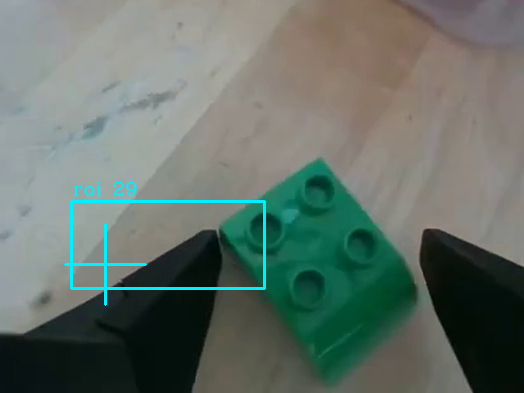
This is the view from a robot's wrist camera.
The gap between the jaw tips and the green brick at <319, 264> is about 1.9 centimetres.
